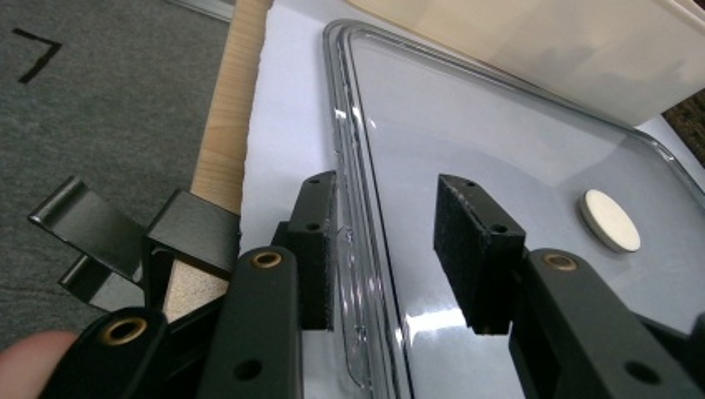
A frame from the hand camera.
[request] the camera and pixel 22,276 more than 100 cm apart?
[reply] nope
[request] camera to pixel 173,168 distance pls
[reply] Estimated at 84.5 cm.
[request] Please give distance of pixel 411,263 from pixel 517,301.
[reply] It's about 3.6 cm.
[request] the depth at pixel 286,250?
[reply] Somewhere near 7.1 cm.
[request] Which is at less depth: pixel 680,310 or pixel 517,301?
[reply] The closer one is pixel 517,301.
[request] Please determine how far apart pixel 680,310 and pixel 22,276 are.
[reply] It comes to 85.4 cm.
